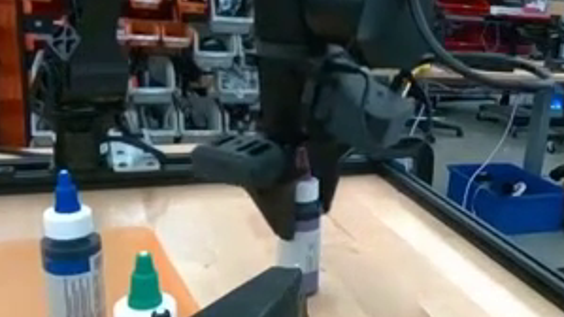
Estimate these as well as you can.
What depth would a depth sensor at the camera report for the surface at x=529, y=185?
About 9 ft from the camera.
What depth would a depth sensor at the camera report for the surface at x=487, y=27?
About 12 ft from the camera.
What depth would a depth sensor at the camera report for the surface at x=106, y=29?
About 2 ft from the camera.
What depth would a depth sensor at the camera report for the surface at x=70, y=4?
About 2 ft from the camera.
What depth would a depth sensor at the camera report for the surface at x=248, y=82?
About 8 ft from the camera.
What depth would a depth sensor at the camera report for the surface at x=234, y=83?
About 8 ft from the camera.
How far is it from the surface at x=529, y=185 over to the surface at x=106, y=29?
It's about 8 ft.
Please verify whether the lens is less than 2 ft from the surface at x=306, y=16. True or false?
true
